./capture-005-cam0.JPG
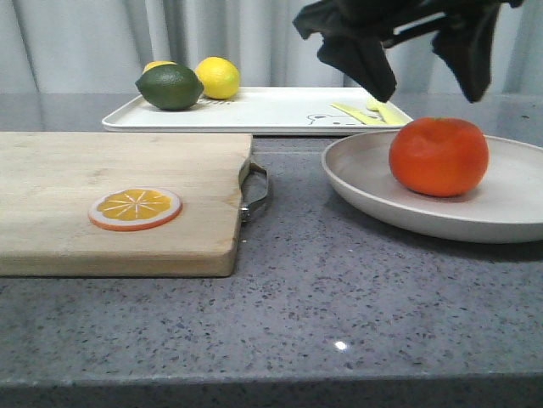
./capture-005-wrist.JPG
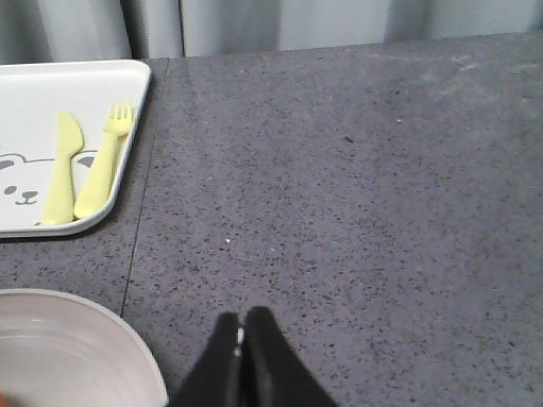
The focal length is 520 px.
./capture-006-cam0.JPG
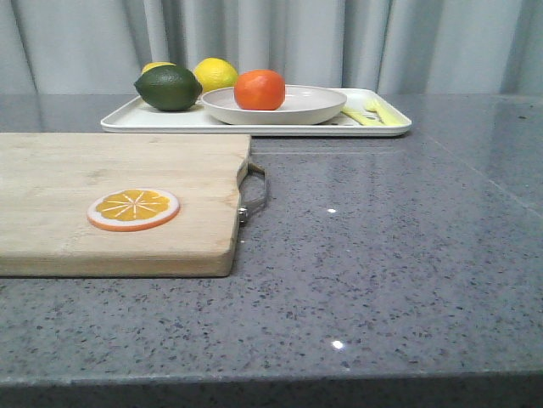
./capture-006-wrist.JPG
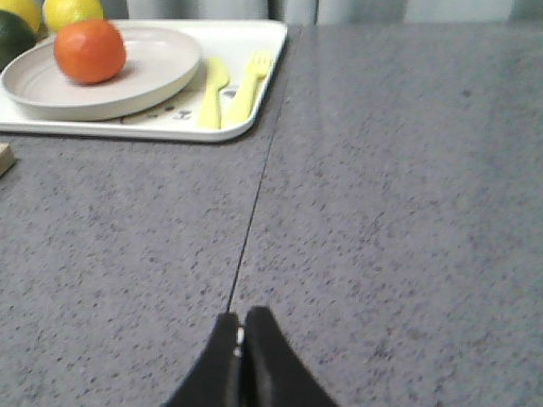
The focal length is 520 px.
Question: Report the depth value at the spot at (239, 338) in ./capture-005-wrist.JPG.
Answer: 0.098 m

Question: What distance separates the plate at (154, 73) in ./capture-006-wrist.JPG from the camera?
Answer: 0.559 m

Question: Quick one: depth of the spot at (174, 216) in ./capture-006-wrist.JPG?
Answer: 0.365 m

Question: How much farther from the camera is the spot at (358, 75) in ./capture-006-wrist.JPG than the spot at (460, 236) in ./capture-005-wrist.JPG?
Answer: 0.190 m

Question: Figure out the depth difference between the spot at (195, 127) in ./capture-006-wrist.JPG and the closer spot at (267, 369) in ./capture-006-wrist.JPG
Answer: 0.376 m

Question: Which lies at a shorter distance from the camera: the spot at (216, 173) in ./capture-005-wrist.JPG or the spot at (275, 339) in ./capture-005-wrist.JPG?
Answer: The spot at (275, 339) in ./capture-005-wrist.JPG

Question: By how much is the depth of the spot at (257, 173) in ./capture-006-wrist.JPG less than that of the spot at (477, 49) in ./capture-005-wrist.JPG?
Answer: 0.175 m

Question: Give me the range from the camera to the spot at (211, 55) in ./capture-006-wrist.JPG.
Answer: 0.591 m

